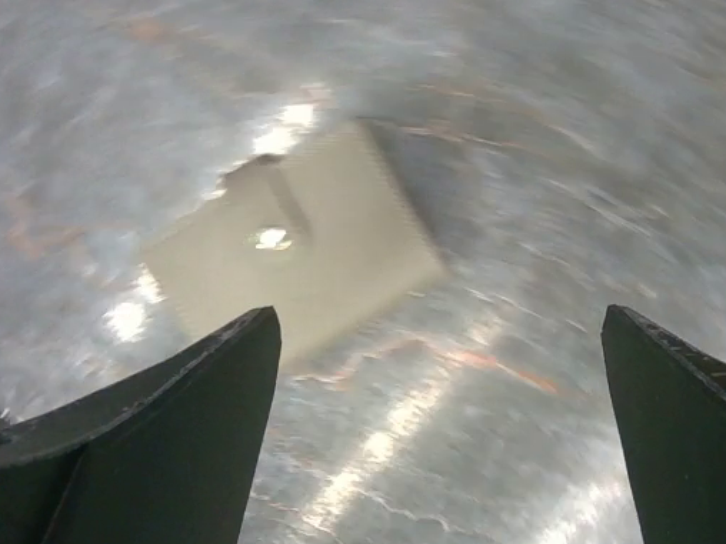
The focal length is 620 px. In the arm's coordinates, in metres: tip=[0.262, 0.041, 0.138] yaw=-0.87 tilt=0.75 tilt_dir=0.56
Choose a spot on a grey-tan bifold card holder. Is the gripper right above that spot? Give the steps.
Grey-tan bifold card holder: pixel (306, 244)
Spot straight below the gripper: (408, 255)
Error right in the image ≈ -0.041 m
Error up in the image ≈ 0.006 m
Image right, in the arm's axes = (cos(yaw), sin(yaw)) = (cos(-0.87), sin(-0.87)) = (0.645, -0.764)
Image up, in the arm's axes = (-sin(yaw), cos(yaw)) = (0.764, 0.645)
Move = error right × image right + error up × image up = -0.041 × (0.645, -0.764) + 0.006 × (0.764, 0.645) = (-0.022, 0.035) m
Goal = tip + move = (0.262, 0.041) + (-0.022, 0.035) = (0.240, 0.076) m
Length of the move = √((-0.022)² + 0.035²) = 0.041 m
Lined up (within 0.02 m)? 0.041 ≥ 0.02, so no
